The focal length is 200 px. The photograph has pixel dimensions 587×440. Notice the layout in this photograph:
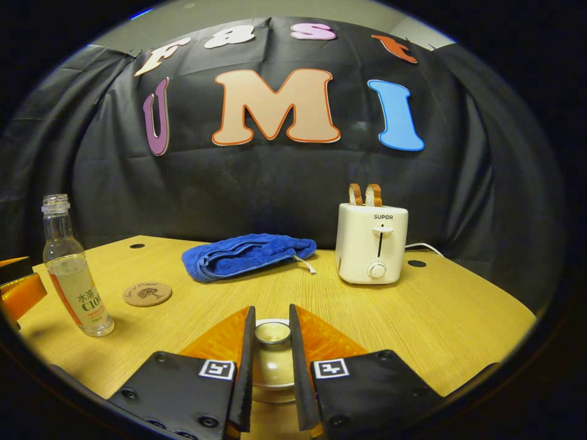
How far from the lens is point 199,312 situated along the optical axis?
0.237m

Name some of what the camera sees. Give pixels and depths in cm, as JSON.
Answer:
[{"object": "lid", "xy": [272, 333], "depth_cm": 10.9}]

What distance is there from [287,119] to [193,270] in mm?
521

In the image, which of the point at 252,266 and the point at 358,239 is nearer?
the point at 358,239

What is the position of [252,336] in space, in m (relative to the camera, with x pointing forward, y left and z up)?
(0.100, 0.024, -0.082)

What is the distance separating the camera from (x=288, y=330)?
112mm

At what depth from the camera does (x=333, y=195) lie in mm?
570

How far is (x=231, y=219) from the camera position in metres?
0.602

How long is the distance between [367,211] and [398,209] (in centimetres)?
6.6

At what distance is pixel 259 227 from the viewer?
605 millimetres

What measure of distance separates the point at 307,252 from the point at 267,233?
14.9 cm

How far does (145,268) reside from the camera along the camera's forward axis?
36.2 cm

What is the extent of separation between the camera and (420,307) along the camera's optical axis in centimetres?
25.6

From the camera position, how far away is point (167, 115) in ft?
1.636

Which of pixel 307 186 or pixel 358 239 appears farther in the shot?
pixel 307 186

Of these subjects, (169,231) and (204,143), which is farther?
(169,231)

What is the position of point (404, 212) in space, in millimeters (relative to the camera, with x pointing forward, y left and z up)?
(339, -216, 17)

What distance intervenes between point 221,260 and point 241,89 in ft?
1.911
